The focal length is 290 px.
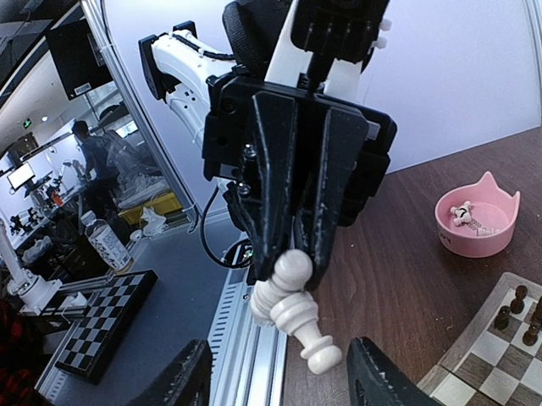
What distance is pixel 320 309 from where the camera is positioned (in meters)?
0.372

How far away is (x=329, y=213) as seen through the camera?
0.093 meters

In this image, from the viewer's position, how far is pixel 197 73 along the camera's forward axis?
29.5 centimetres

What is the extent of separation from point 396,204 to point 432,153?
0.234 metres

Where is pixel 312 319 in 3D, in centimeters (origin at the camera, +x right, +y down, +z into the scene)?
(1.3, 3.9, 8.9)

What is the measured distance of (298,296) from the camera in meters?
0.091

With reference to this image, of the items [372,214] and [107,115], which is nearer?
[372,214]

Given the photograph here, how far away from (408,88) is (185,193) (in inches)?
23.93

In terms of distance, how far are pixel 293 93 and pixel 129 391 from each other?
0.466 metres

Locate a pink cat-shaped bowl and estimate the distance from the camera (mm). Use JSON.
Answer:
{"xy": [474, 225], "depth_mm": 355}

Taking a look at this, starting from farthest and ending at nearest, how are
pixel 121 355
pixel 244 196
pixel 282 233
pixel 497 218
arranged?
pixel 121 355 → pixel 497 218 → pixel 244 196 → pixel 282 233

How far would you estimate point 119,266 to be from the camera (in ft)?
2.200

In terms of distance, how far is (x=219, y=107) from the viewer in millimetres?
136

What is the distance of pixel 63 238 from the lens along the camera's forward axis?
2.442 metres

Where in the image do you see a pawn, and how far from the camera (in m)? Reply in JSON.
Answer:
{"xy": [310, 331], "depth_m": 0.088}

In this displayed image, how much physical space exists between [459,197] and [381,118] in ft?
1.137

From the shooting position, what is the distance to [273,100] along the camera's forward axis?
0.398ft

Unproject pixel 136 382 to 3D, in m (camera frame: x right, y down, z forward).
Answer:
(-0.215, 0.284, 0.349)
